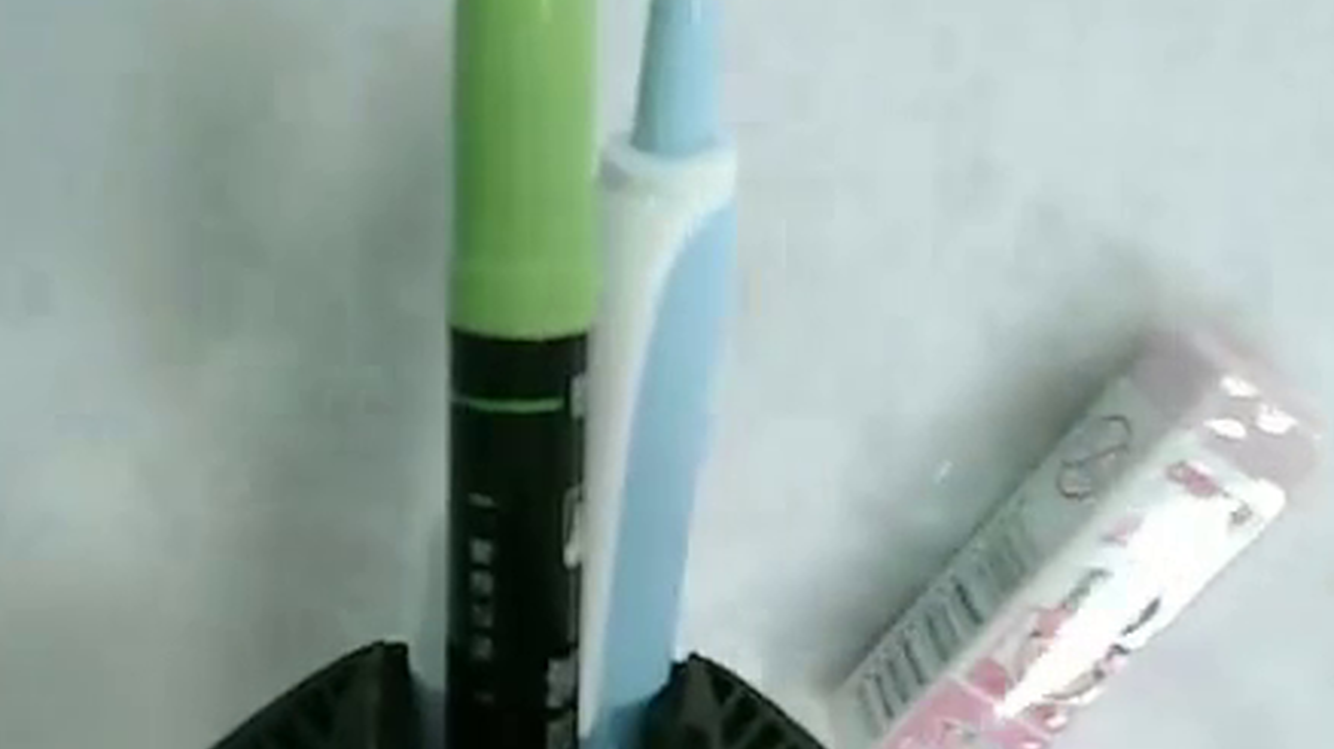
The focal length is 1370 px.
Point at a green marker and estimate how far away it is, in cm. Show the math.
Pixel: (519, 239)
Endpoints: (448, 582), (576, 584)
Apparent size = sqrt((576 - 448)^2 + (584 - 582)^2) = 128 px
Physical size: about 1.1 cm
Distance = focal length * physical size / apparent size = 1370 * 1.1 / 128 = 11.8 cm
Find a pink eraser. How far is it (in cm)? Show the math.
Pixel: (1076, 586)
Endpoints: (993, 508), (1140, 645)
Apparent size = sqrt((1140 - 993)^2 + (645 - 508)^2) = 201 px
Physical size: about 2.2 cm
Distance = focal length * physical size / apparent size = 1370 * 2.2 / 201 = 15.0 cm
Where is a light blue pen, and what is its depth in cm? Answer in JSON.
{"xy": [656, 299], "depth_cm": 12.3}
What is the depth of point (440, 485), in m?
0.168
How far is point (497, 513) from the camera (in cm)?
11.9
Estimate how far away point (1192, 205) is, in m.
0.152
